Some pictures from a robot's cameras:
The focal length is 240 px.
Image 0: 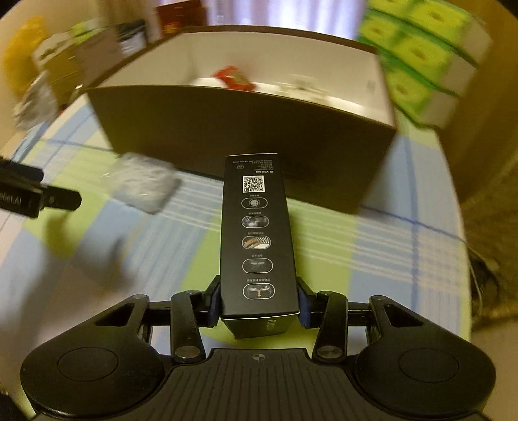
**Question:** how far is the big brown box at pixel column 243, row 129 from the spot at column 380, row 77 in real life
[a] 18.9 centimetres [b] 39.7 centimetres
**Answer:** [a]

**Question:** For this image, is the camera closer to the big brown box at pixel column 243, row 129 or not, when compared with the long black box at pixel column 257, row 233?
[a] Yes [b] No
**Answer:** [b]

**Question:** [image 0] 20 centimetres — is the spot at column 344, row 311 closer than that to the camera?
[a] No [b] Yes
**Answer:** [b]

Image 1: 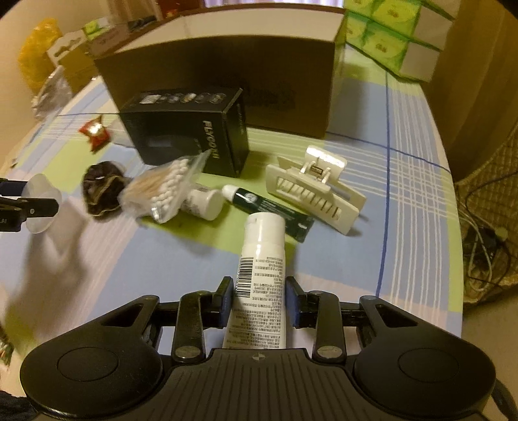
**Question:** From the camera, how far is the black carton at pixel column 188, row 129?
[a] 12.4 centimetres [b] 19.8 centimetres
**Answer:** [b]

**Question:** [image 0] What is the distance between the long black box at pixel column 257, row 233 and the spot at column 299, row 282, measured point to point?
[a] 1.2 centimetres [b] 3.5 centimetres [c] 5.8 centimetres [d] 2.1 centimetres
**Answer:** [b]

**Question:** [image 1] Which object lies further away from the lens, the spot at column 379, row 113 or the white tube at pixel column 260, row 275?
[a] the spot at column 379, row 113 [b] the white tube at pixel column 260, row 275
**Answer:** [a]

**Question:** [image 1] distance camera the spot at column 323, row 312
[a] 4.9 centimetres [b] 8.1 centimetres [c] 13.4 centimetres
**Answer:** [b]

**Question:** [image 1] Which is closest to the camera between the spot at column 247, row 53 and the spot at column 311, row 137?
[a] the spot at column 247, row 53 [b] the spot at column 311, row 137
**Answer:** [a]

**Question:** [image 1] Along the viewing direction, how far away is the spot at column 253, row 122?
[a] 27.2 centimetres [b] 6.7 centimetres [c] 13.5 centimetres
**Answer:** [a]

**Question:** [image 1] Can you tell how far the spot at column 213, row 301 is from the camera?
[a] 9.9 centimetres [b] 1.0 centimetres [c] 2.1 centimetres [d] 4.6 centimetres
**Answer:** [a]

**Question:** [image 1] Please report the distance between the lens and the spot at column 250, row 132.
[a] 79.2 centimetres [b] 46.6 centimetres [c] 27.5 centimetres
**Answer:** [c]

